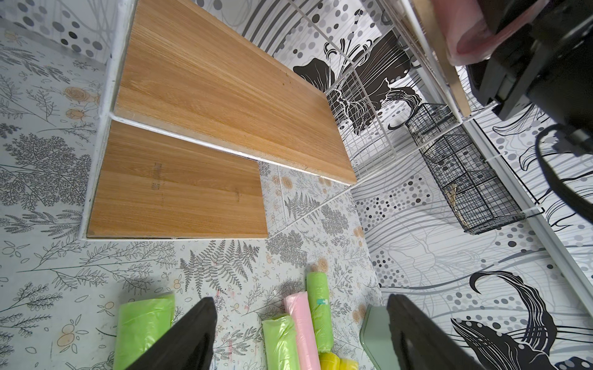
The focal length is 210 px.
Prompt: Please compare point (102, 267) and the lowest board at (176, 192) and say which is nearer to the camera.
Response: point (102, 267)

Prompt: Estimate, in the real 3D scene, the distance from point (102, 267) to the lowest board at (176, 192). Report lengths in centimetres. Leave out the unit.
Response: 14.0

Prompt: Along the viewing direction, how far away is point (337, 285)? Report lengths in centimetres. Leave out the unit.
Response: 57.7

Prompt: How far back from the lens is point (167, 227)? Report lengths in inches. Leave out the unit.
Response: 13.4

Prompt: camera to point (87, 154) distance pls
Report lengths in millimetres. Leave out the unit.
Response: 319

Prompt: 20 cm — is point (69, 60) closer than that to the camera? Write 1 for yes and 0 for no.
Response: 0

